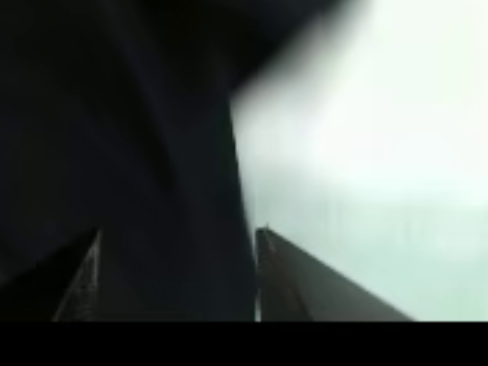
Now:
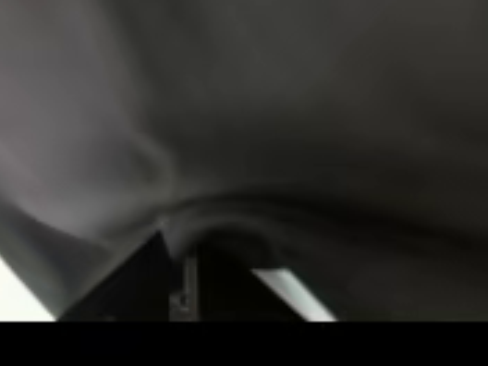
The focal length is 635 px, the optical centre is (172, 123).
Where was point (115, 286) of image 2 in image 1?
on the gripper
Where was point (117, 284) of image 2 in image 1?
on the gripper
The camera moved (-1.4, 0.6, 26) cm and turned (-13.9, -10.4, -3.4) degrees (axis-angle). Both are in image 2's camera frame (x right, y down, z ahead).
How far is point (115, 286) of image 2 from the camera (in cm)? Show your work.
In image 1: it moves with the camera, so can't triangulate
Depth ~ 14.7 cm
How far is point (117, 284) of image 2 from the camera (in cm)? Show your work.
In image 1: it moves with the camera, so can't triangulate
Depth ~ 14.9 cm
